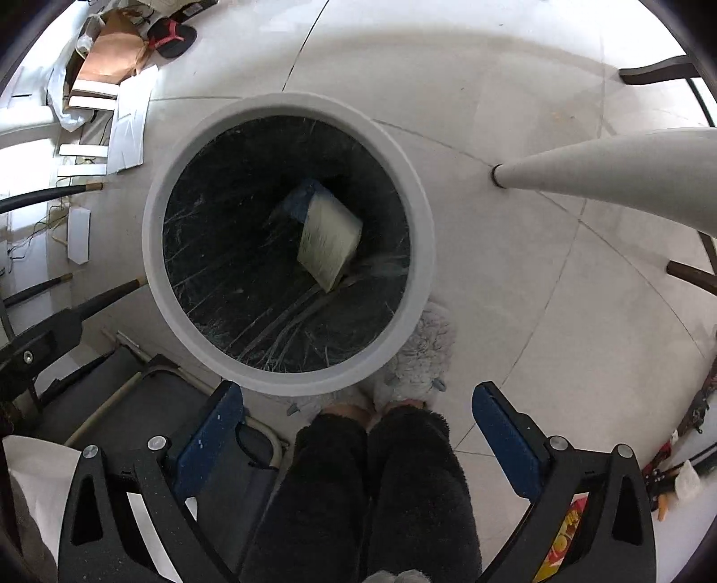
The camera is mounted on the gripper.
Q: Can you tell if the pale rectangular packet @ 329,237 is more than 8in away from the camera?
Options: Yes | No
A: Yes
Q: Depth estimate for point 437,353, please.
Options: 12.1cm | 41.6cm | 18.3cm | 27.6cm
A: 41.6cm
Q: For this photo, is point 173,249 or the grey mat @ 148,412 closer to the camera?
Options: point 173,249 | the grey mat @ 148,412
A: point 173,249
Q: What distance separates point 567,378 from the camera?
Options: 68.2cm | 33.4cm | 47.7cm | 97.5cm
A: 47.7cm
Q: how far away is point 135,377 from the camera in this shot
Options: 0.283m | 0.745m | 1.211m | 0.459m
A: 0.459m
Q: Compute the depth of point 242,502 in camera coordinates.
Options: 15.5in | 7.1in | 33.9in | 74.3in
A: 15.5in
